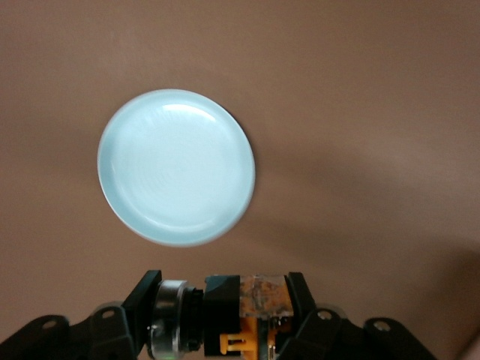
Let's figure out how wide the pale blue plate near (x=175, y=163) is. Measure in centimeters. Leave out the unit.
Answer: 19.1
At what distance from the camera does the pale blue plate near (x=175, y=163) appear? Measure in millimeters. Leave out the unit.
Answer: 353
